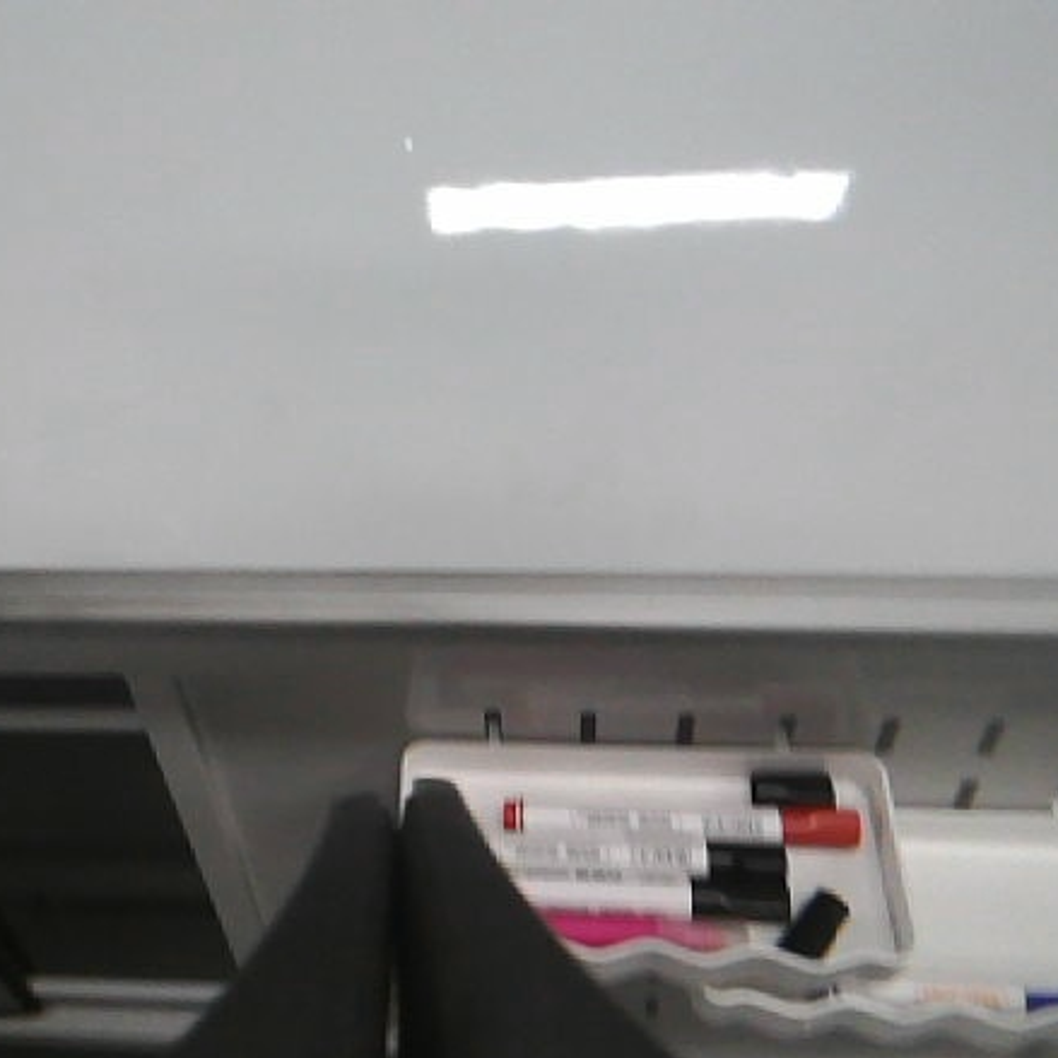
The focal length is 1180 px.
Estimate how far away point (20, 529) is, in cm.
40.1
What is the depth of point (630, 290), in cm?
36.0
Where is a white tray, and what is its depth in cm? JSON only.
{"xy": [625, 777], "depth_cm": 50.1}
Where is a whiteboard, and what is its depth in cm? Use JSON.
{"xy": [116, 290], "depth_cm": 37.7}
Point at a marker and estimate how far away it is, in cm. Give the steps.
Pixel: (765, 825)
Edges: (502, 817), (860, 828)
Apparent span = sqrt((860 - 502)^2 + (828 - 817)^2) = 358 px
True span: about 14.3 cm
Distance = focal length * true span / apparent span = 1180 * 14.3 / 358 = 47.1 cm
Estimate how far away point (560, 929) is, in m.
0.459
